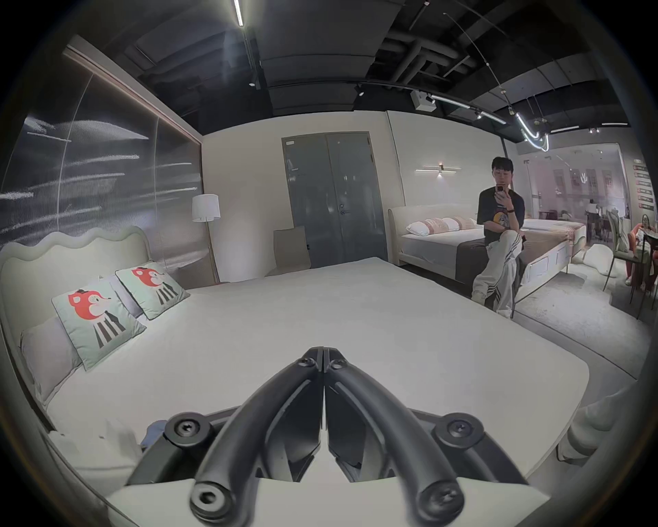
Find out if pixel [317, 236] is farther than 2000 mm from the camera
Yes

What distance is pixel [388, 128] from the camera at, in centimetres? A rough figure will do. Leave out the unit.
277

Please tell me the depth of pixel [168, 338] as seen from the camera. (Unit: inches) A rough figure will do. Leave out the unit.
22

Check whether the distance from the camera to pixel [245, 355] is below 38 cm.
No

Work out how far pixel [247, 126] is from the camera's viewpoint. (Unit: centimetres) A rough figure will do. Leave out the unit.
248

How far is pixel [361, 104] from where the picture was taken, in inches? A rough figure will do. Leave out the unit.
104

